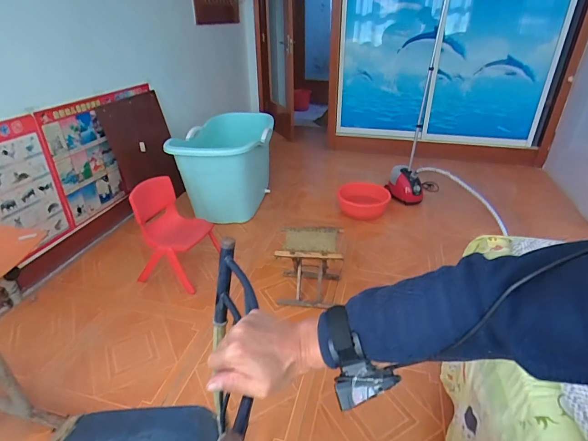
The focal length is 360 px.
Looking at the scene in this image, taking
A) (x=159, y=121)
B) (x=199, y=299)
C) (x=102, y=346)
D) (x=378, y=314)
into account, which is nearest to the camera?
(x=378, y=314)

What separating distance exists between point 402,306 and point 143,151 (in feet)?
7.480

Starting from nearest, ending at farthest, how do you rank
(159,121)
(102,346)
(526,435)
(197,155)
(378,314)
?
(378,314), (526,435), (102,346), (197,155), (159,121)

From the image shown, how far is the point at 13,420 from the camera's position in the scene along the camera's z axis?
1180 millimetres

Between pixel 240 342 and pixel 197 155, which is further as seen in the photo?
pixel 197 155

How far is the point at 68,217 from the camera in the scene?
75.45 inches

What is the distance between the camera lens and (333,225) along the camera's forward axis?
88.09 inches

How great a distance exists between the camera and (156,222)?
5.697 feet

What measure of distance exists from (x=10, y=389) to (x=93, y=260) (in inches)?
38.54

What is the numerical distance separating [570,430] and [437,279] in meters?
0.455

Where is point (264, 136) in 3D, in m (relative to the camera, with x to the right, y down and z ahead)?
(-0.185, -0.527, 2.249)

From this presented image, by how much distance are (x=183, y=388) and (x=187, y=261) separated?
79.5 centimetres

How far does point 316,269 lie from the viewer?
176.4cm

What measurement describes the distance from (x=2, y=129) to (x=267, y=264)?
135.8cm

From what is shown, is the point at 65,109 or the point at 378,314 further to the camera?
the point at 65,109

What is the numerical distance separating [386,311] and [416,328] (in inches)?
1.34

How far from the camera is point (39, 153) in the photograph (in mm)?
1711

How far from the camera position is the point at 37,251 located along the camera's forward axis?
174.9 cm

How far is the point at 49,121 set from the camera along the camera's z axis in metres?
1.748

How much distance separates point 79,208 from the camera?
1.967 metres

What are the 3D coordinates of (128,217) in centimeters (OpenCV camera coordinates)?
(-104.3, -2.1, 223.9)

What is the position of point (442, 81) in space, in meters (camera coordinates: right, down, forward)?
(1.079, -1.006, 2.585)

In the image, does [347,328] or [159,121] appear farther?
[159,121]
